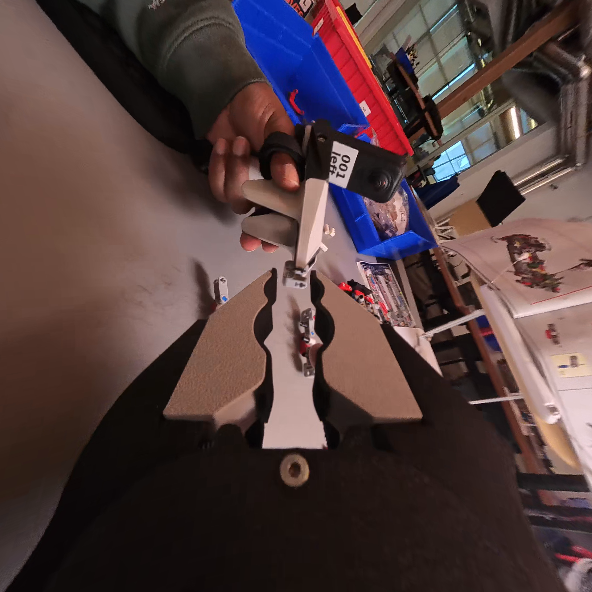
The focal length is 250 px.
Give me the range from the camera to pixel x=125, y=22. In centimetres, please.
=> Around 19.9 centimetres.
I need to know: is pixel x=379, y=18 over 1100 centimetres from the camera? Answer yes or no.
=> no
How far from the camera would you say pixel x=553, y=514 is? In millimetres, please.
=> Pixel x=553, y=514 sits about 384 millimetres away.
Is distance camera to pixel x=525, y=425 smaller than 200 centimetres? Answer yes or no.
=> yes
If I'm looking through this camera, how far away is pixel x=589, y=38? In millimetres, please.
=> 2643 millimetres or so.
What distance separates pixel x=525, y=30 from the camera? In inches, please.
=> That's 135.4 inches.
